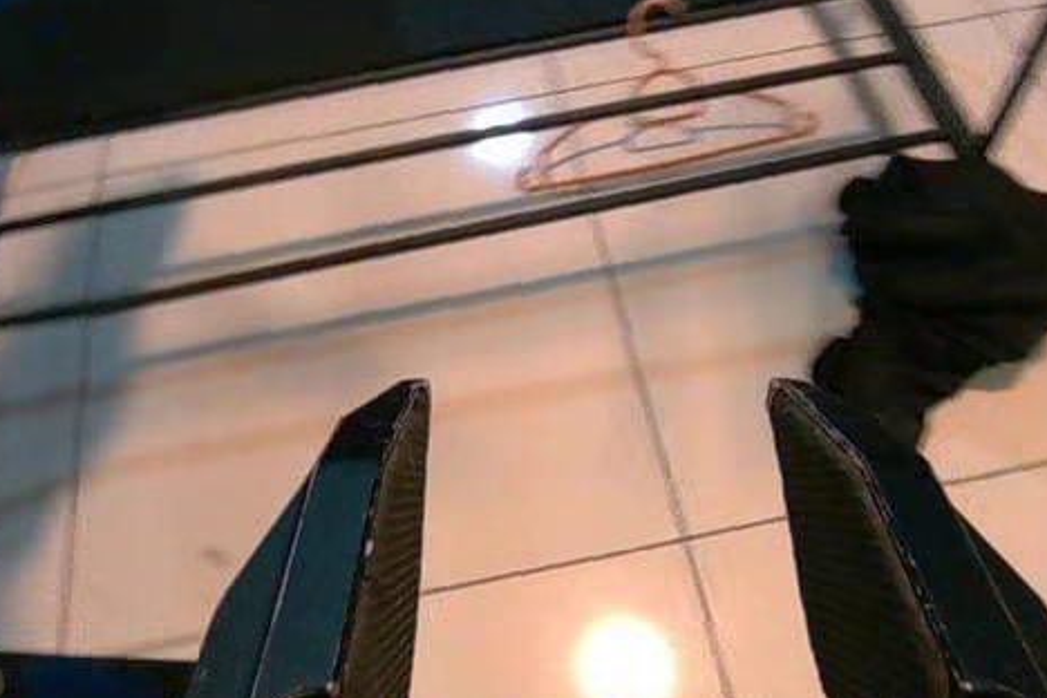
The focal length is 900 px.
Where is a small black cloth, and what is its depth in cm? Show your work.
Pixel: (965, 256)
Edges: (936, 402), (974, 159)
Size in the image = √((974 − 936)² + (402 − 159)²) = 246 px
Real size ≈ 23.5 cm
Depth = focal length × real size / size in the image = 900 × 23.5 / 246 = 86.0 cm
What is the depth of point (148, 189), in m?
1.037
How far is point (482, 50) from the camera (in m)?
1.123
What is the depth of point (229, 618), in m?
0.074
